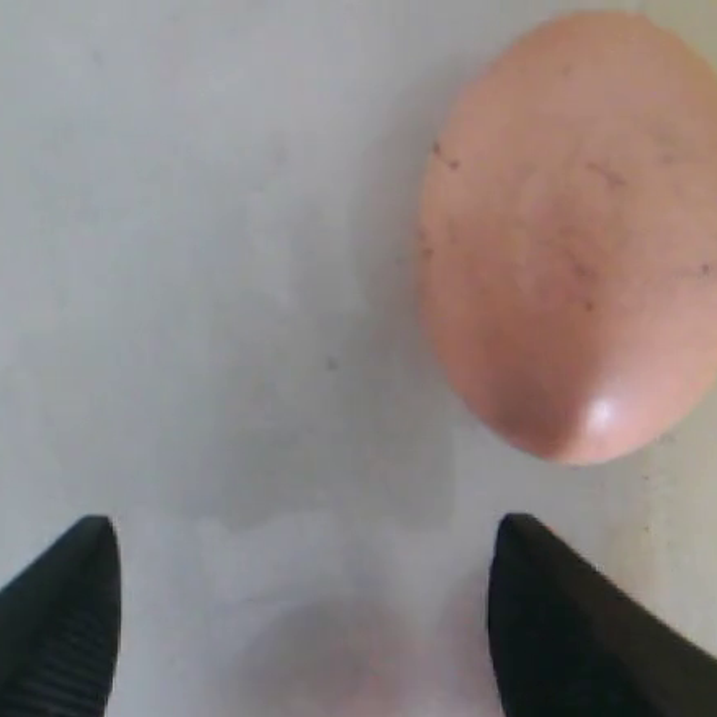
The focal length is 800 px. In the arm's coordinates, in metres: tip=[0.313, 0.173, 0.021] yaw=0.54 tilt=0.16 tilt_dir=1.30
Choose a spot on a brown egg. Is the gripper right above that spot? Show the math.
Brown egg: pixel (590, 208)
Where the gripper would land: (294, 506)
Offset right in the picture ≈ 0.032 m
Offset up in the picture ≈ 0.055 m
Picture right, in the arm's axes = (cos(yaw), sin(yaw)) = (cos(0.54), sin(0.54)) = (0.858, 0.514)
Picture up, in the arm's axes = (-sin(yaw), cos(yaw)) = (-0.514, 0.858)
Move = offset right * picture right + offset up * picture up = 0.032 * (0.858, 0.514) + 0.055 * (-0.514, 0.858) = (-0.001, 0.064) m
Target = tip + move = (0.313, 0.173) + (-0.001, 0.064) = (0.312, 0.237) m
Distance to move = sqrt((-0.001)^2 + 0.064^2) = 0.064 m
Lined up (within 0.02 m)? 0.064 >= 0.02, so no
